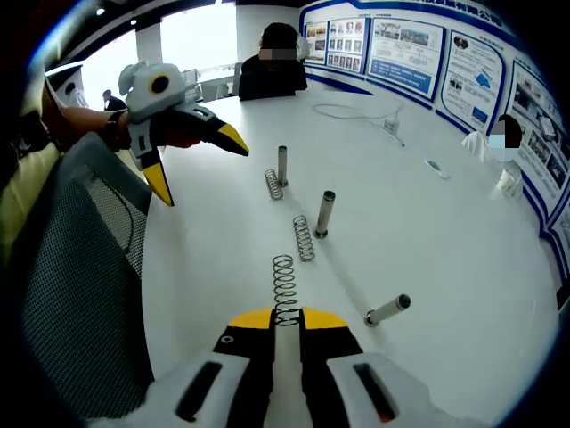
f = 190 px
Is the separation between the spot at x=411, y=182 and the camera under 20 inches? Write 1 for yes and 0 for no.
1
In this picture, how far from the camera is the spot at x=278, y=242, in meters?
0.202 meters
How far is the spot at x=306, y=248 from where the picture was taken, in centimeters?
19.8 centimeters
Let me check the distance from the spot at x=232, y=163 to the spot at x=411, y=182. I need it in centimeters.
32.3 centimeters
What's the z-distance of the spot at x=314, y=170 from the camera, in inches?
11.4 inches
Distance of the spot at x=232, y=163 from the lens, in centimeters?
30.0 centimeters
